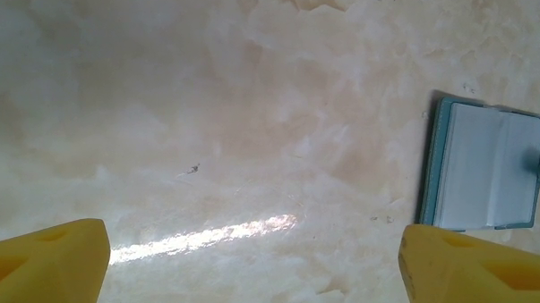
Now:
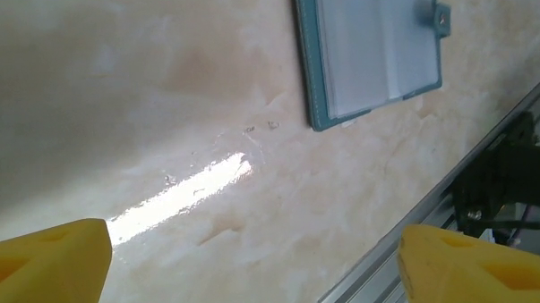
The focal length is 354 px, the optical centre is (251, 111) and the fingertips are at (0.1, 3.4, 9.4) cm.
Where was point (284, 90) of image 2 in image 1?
[404, 196]
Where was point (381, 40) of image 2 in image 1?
[488, 176]
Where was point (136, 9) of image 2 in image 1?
[331, 117]
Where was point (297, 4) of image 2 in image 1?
[433, 135]
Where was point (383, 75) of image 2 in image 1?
[485, 204]
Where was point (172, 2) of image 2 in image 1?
[352, 116]
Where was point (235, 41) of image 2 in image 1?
[382, 151]
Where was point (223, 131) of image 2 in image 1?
[356, 215]
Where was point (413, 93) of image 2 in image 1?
[504, 226]
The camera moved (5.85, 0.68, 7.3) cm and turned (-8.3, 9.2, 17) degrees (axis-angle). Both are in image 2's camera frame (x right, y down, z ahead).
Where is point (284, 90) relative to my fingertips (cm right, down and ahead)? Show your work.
In image 1: (404, 196)
Lens distortion: small
Corrected for the turn = (404, 196) rotated by (8.3, -9.2, -17) degrees = (349, 104)
Shift in x = 349 - 284 = 65 px
Pixels from centre = 349 - 251 = 98 px
Depth = (focal length * move right - pixels from centre * move ahead) / shift = (354 * 5.85 - 98 * 7.3) / 65 = (2070.9 - 715.4) / 65 = 1355.5 / 65 = 20.9 cm
Right of the camera = (x - centre x) * depth / focal length = (284 - 251) * 20.9 / 354 = 1.9 cm
Down from the camera = (y - centre y) * depth / focal length = (90 - 111) * 20.9 / 354 = -1.2 cm
From the fingertips = (right, down, depth) - fingertips = (1.9, -1.2, 20.9) - (0.1, 3.4, 9.4) = (1.8, -4.6, 11.5) cm
Would closing now pinch that exact spot? no
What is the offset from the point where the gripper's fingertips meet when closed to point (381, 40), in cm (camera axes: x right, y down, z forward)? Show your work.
In image 1: (488, 176)
Lens distortion: small, but the shift is too small to rely on once the turn is undone
Estimated depth ~ 23.9 cm
Right of the camera = (x - centre x) * depth / focal length = (381 - 251) * 23.9 / 354 = 8.8 cm
Down from the camera = (y - centre y) * depth / focal length = (40 - 111) * 23.9 / 354 = -4.8 cm
From the fingertips = (right, down, depth) - fingertips = (8.8, -4.8, 23.9) - (0.1, 3.4, 9.4) = (8.7, -8.2, 14.5) cm
Would closing now pinch that exact spot? no
